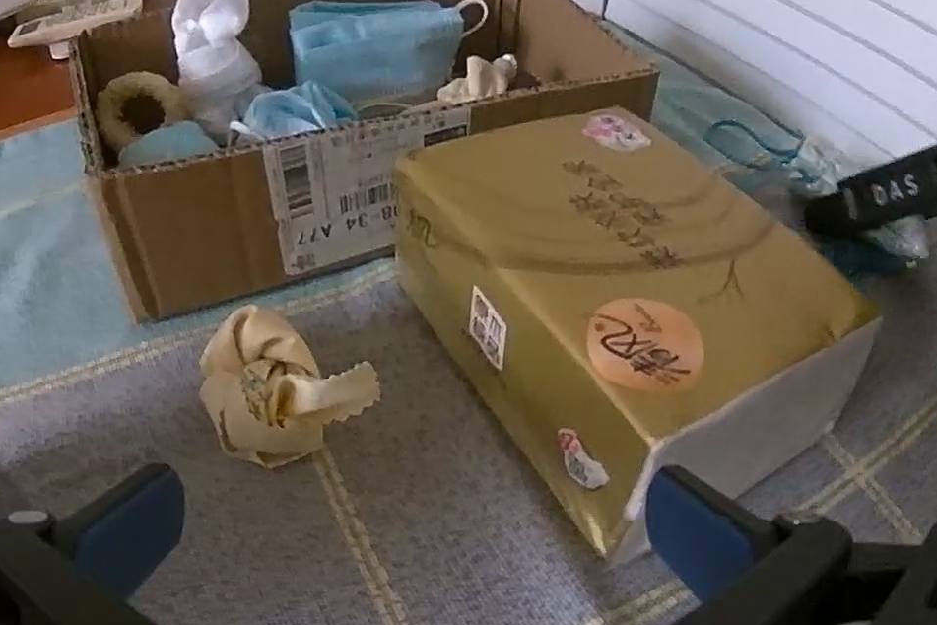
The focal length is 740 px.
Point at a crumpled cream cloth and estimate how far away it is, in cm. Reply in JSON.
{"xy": [277, 390], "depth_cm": 19.5}
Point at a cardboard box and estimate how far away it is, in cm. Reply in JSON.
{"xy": [226, 219], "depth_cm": 24.3}
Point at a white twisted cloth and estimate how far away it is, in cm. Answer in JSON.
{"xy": [213, 30], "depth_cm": 29.7}
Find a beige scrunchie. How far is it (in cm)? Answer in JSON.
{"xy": [138, 109], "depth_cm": 32.4}
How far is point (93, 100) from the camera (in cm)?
30.9
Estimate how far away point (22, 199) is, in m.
0.327
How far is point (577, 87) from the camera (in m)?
0.266
